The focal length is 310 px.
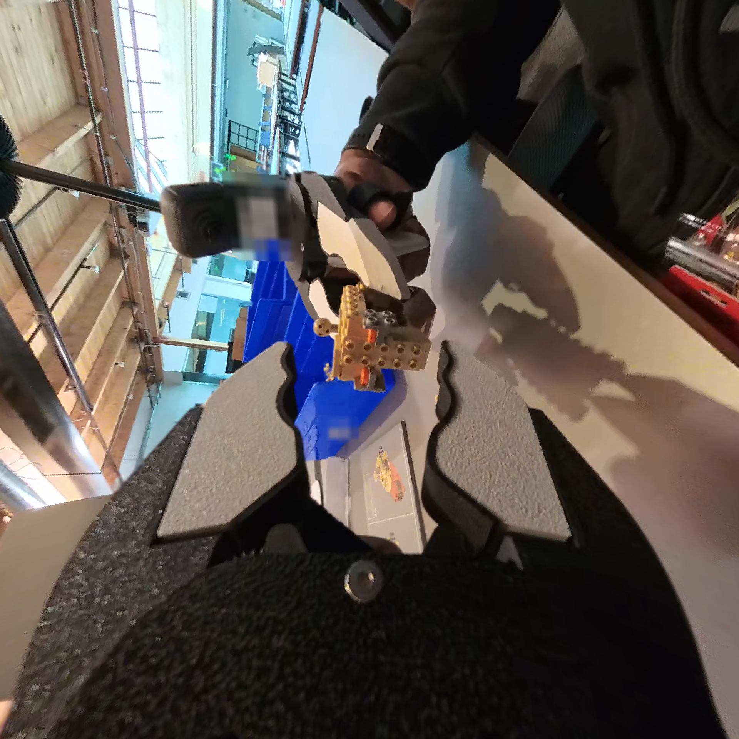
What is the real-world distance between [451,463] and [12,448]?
4.453 metres

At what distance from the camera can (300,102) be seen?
3.094 m

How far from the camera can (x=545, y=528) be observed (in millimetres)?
60

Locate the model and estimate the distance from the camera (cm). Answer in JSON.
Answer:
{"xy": [380, 348], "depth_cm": 14.3}

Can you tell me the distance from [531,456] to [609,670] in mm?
40

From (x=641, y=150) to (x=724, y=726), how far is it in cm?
25.4

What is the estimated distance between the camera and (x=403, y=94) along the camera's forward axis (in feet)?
0.776

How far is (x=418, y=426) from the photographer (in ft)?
1.064

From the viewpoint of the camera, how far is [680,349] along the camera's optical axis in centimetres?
13.9

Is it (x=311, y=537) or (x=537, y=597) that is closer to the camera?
(x=537, y=597)

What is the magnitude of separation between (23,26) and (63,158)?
4.019ft

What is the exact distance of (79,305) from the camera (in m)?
4.957

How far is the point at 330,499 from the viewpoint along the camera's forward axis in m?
0.462

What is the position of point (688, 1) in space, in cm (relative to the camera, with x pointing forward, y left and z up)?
(9.6, -9.8, 11.4)

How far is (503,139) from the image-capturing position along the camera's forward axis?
0.995 ft

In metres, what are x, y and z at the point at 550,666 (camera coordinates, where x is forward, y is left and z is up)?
(0.041, -0.024, -0.039)

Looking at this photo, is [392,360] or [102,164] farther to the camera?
[102,164]

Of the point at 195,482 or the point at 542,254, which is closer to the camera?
the point at 195,482
